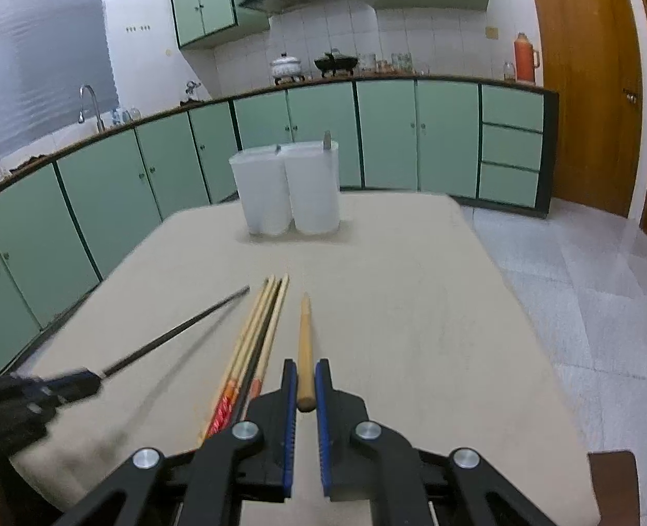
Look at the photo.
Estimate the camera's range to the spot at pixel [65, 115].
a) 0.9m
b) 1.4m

b

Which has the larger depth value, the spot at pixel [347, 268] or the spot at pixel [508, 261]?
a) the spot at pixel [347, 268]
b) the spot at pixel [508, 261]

b

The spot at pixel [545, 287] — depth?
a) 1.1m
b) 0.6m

a

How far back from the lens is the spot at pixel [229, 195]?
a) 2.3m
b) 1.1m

a

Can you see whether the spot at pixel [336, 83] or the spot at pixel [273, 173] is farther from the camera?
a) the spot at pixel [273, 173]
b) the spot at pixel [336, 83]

b

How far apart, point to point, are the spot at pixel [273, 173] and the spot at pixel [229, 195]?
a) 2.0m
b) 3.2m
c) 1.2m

a

